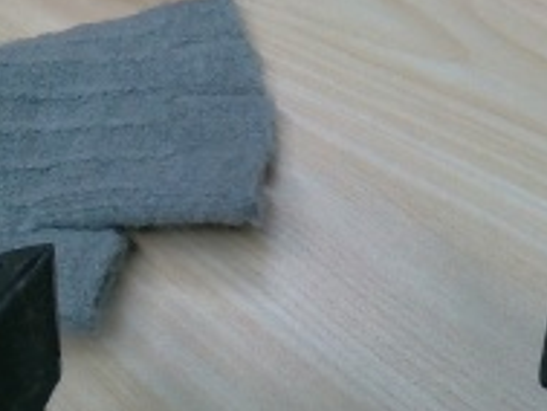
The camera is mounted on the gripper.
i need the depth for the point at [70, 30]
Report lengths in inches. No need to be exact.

8 inches.

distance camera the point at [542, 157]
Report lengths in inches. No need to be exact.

7 inches.

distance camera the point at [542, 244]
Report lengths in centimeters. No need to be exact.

15 centimeters.

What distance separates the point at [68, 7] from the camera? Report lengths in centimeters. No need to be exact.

21 centimeters.

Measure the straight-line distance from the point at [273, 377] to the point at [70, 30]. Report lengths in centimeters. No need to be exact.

13 centimeters.

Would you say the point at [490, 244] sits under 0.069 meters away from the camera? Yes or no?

No.

